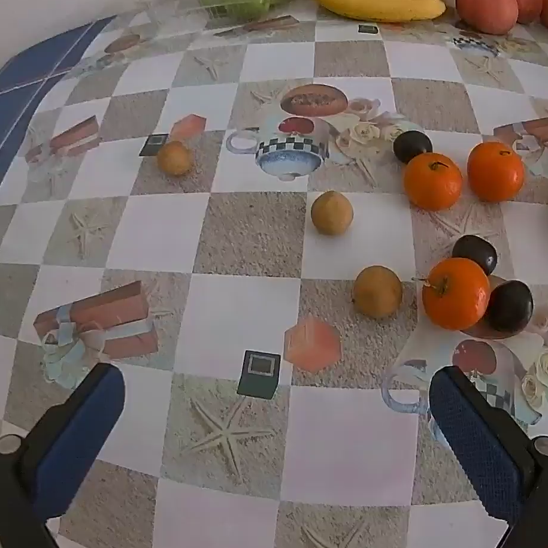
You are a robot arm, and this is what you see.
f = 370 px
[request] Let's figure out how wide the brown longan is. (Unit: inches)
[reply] 1.1 inches
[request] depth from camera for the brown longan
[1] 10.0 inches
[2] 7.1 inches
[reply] 2
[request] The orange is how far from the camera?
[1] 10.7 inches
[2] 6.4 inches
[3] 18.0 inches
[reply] 2
